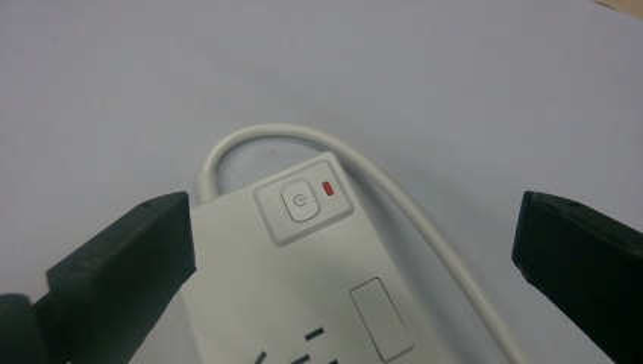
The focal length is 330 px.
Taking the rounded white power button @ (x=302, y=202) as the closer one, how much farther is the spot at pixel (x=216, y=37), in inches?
2.8in
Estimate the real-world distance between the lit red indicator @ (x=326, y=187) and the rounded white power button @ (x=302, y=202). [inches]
0.5in
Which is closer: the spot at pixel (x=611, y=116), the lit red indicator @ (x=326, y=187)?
the lit red indicator @ (x=326, y=187)
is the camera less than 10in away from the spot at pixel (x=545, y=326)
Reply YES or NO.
YES
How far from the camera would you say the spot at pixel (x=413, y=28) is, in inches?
8.4in
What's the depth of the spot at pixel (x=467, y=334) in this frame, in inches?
5.8in
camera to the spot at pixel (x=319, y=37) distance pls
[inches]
8.4in
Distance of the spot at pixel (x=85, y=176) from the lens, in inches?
7.0in
